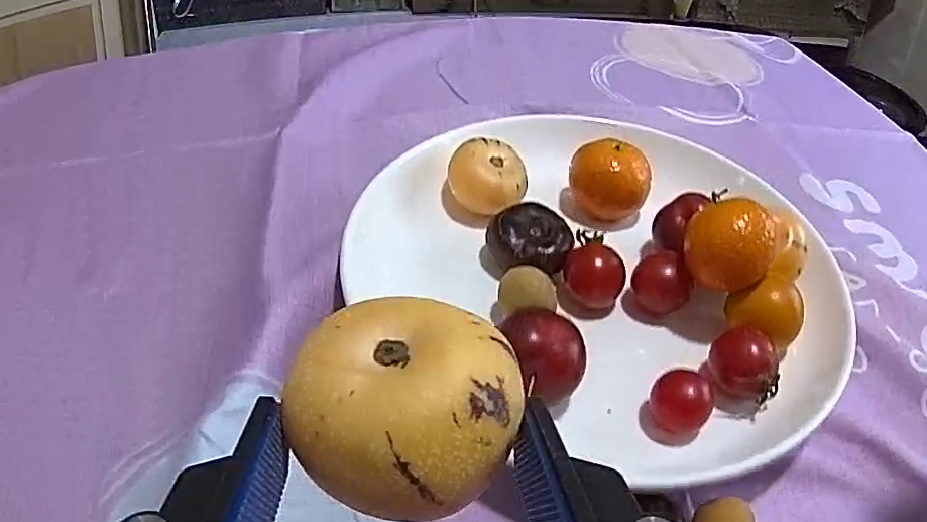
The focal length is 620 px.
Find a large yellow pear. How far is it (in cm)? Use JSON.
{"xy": [404, 407], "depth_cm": 10.2}
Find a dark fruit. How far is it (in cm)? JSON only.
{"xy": [528, 235], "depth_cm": 30.3}
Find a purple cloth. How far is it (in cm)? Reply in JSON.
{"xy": [44, 274], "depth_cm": 33.3}
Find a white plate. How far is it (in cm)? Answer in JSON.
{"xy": [401, 242], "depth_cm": 31.6}
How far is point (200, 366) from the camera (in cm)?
28.1
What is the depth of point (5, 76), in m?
1.104
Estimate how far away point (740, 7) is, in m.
1.221
